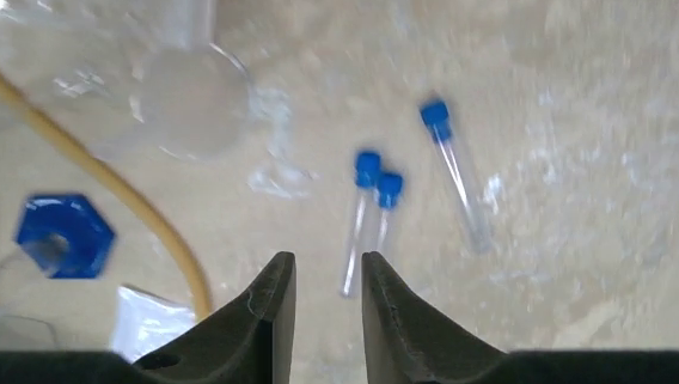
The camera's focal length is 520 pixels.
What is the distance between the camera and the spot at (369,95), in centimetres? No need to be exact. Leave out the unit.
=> 26
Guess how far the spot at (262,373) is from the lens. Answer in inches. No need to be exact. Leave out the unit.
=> 3
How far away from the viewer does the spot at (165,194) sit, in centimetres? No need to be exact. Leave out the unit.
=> 28
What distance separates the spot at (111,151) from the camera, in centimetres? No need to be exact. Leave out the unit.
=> 28
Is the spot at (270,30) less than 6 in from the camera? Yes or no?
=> no
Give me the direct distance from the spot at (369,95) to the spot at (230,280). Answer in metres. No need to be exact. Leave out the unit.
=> 0.13
